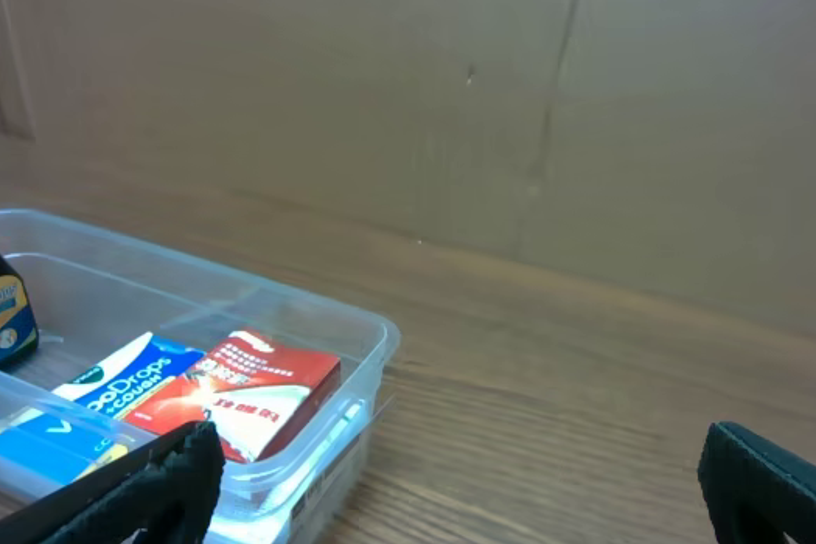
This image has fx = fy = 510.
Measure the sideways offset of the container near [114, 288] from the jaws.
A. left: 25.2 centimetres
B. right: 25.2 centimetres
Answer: A
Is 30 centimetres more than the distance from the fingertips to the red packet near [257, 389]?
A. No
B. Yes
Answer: B
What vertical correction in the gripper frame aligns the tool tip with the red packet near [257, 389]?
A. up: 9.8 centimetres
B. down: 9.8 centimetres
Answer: B
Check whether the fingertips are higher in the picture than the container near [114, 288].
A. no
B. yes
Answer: A
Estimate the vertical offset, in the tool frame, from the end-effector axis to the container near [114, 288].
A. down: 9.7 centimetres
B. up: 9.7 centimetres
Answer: A
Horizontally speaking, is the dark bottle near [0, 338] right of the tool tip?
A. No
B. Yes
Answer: A
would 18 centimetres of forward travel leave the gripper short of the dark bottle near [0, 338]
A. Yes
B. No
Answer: A
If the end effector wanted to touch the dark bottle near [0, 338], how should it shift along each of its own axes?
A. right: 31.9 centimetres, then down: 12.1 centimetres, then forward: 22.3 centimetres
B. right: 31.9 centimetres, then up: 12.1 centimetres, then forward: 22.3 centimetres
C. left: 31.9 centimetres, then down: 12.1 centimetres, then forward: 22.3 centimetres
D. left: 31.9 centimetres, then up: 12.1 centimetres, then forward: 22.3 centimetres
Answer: C
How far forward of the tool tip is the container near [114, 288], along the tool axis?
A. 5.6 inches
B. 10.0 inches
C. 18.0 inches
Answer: B
